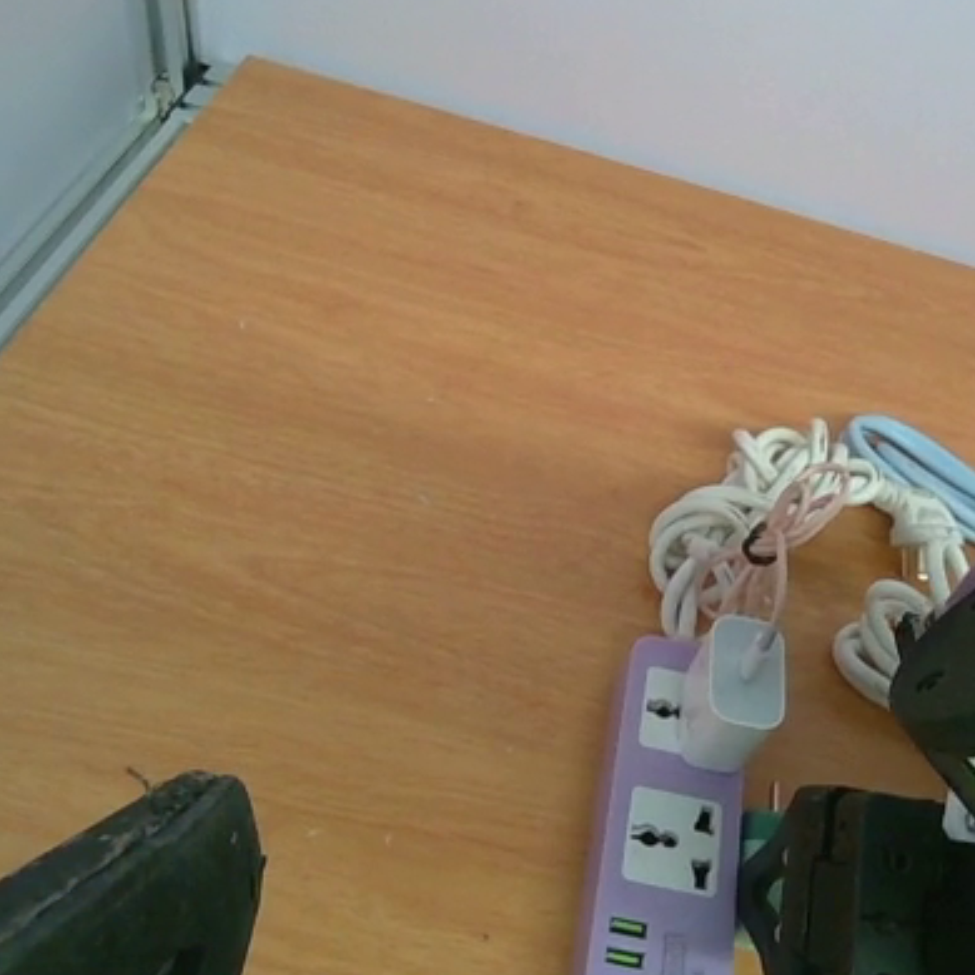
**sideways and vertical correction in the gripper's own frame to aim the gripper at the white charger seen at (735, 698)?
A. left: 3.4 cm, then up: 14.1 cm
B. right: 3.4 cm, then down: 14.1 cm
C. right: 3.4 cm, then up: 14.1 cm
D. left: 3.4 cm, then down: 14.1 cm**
B.

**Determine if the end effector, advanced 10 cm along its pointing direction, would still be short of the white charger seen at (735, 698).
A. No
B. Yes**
B.

